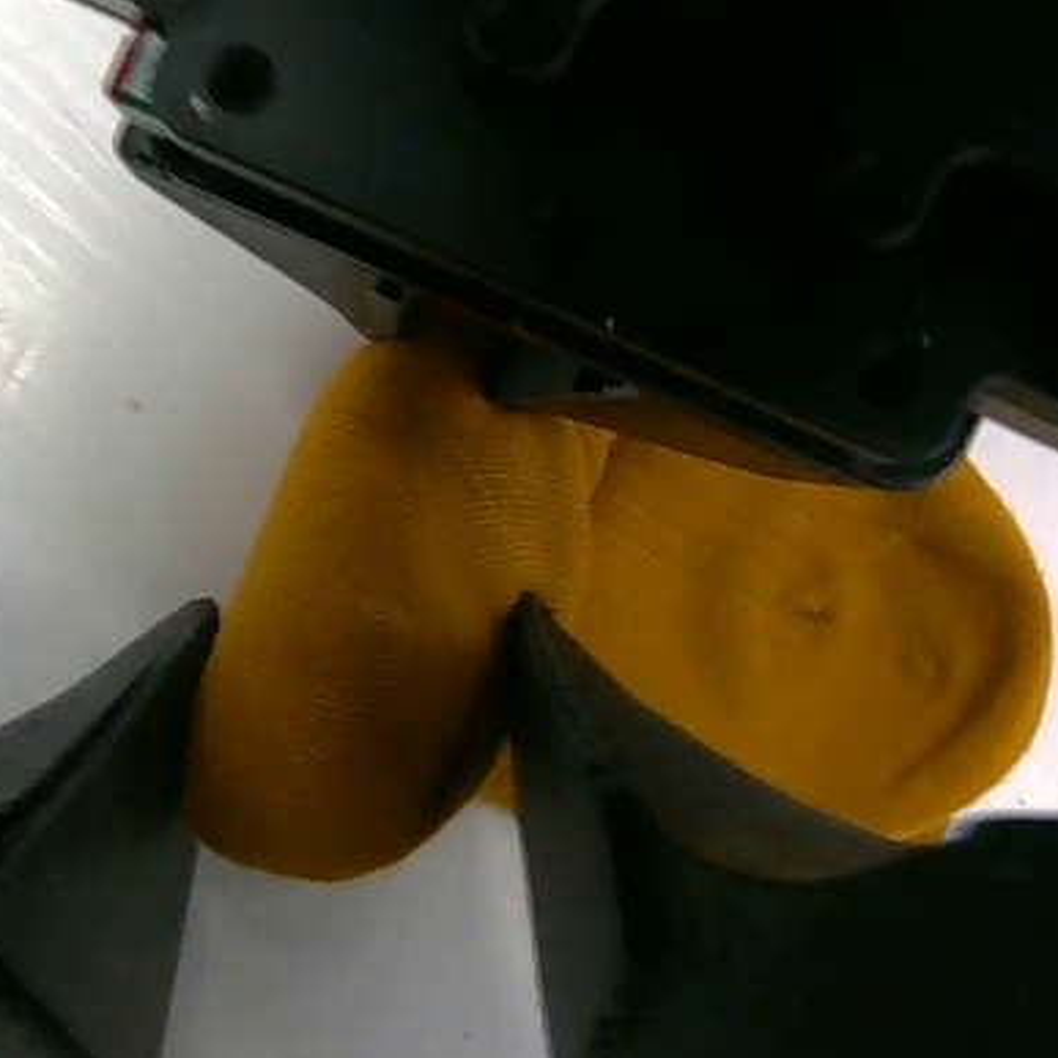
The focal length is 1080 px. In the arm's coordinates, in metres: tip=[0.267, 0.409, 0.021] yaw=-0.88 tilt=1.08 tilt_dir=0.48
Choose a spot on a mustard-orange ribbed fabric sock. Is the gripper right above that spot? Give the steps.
Mustard-orange ribbed fabric sock: pixel (848, 637)
Where the gripper would land: (359, 629)
Error right in the image: about 0.089 m
Error up in the image: about 0.000 m
Image right, in the arm's axes = (cos(yaw), sin(yaw)) = (cos(-0.88), sin(-0.88)) = (0.637, -0.771)
Image up, in the arm's axes = (-sin(yaw), cos(yaw)) = (0.771, 0.637)
Move = error right * image right + error up * image up = 0.089 * (0.637, -0.771) + 0.000 * (0.771, 0.637) = (0.057, -0.069) m
New position = tip + move = (0.267, 0.409) + (0.057, -0.069) = (0.324, 0.340) m
Length of the move = sqrt(0.057^2 + (-0.069)^2) = 0.089 m
Lined up (within 0.02 m)? 0.089 >= 0.02, so no
